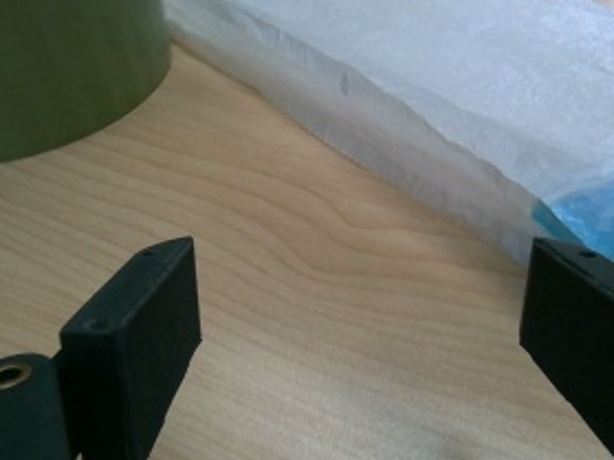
Please identify which of pixel x=414, y=425 and pixel x=522, y=256 is nearest the camera. Answer: Pixel x=414, y=425
Please identify which of pixel x=240, y=395 and pixel x=604, y=51 is nearest the camera. Answer: Pixel x=240, y=395
Please identify which of pixel x=498, y=12 and pixel x=487, y=196 is nearest the camera. Answer: Pixel x=487, y=196
Estimate depth: pixel x=370, y=364. Answer in cm. Answer: Approximately 14.7 centimetres
Between pixel x=370, y=364 and pixel x=240, y=395, how far is it (cm)? Answer: Approximately 4.0 centimetres
Please compute the straight-line distance between pixel x=414, y=425 and pixel x=604, y=51. Answer in cm. Answer: Approximately 24.3 centimetres
